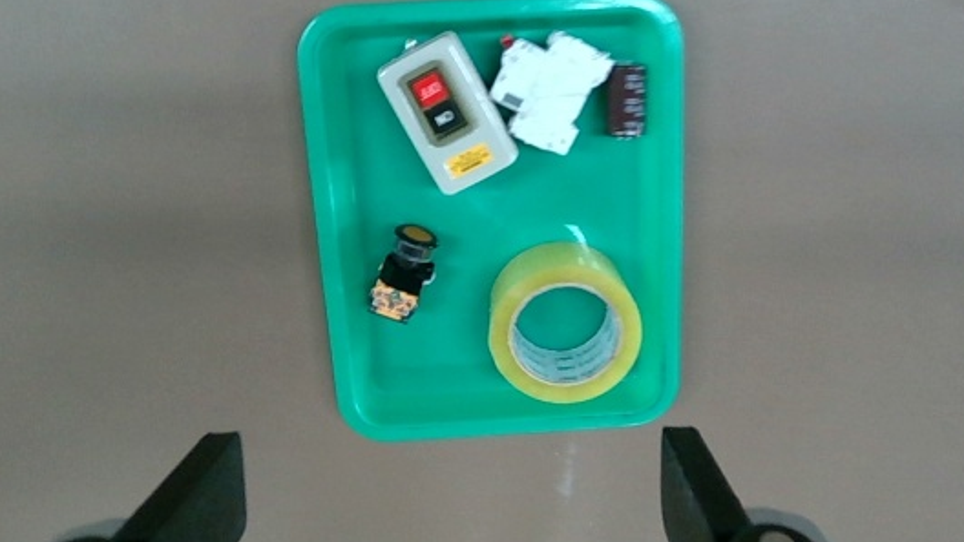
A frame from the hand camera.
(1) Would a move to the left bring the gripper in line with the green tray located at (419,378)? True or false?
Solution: true
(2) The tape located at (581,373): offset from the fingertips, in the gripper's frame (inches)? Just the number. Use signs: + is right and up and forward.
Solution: [3, -5, 14]
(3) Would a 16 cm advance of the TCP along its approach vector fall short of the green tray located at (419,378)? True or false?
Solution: true
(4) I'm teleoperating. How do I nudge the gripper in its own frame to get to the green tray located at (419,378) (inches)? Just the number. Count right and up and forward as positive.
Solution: [-2, -5, 16]
